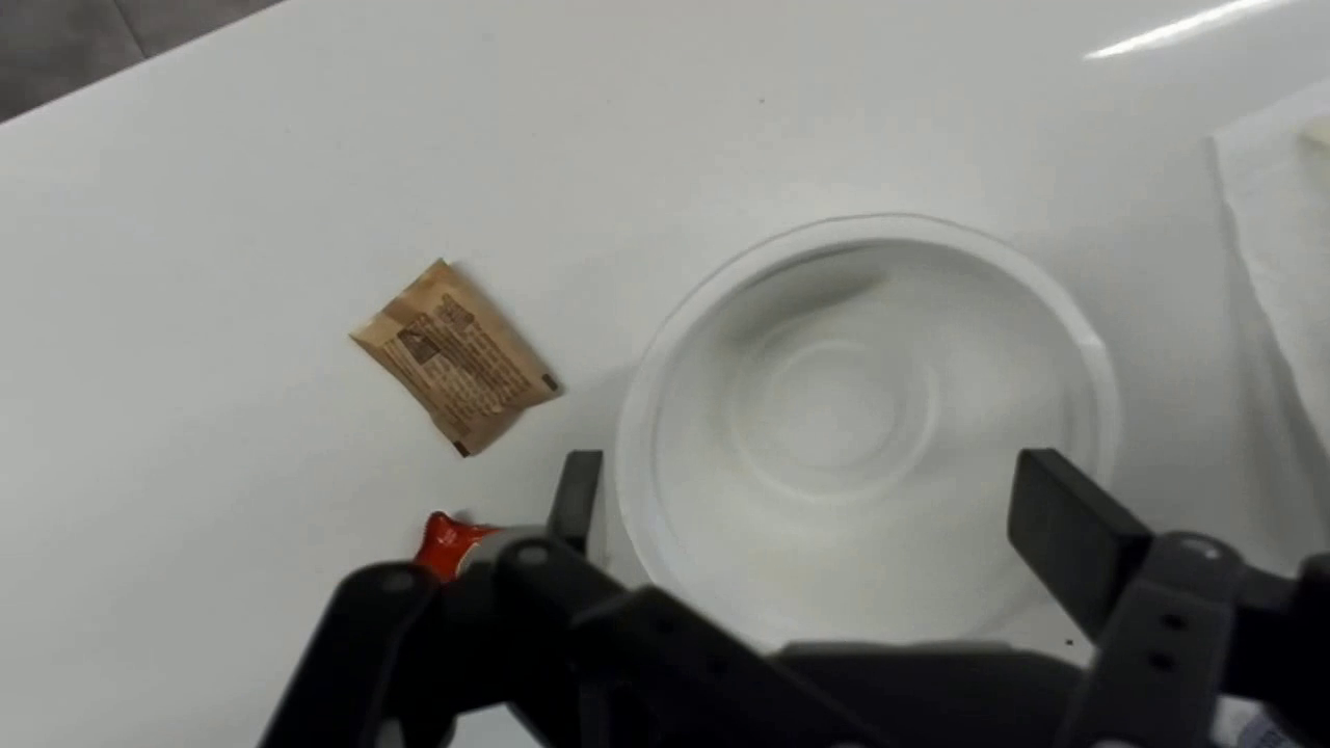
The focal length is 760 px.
Horizontal centring requires the brown packet near column 441, row 339 to move toward the right.
In image terms, the vertical direction the white bowl near column 879, row 354 must move to reach the red ketchup packet near column 454, row 536 is down.
The brown packet near column 441, row 339 reaches the white bowl near column 879, row 354 after moving, by the camera's directions, 159 mm right, 5 mm down and 10 mm forward.
In this photo, the way the white bowl near column 879, row 354 must go, left or right, to reach the red ketchup packet near column 454, row 536 is left.
